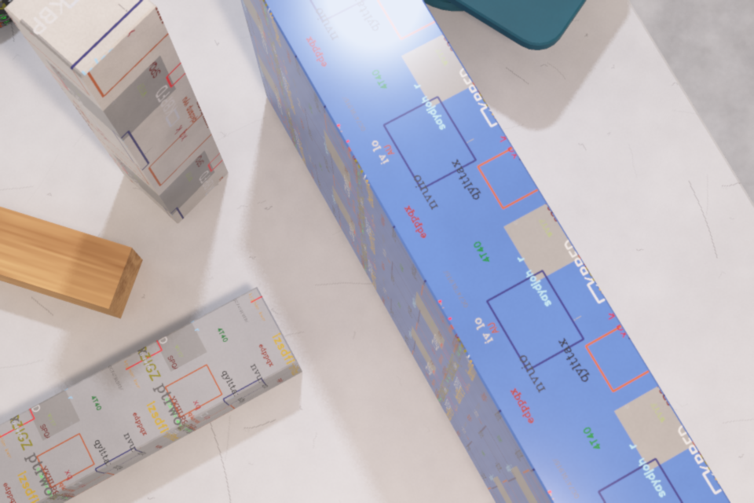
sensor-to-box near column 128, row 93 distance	48 centimeters
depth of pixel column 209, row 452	61 centimeters
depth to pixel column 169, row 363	58 centimeters
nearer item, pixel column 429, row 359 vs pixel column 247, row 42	pixel column 429, row 359
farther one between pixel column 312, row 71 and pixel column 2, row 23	pixel column 2, row 23
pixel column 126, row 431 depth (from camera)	57 centimeters
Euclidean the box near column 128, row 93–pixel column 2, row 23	22 centimeters
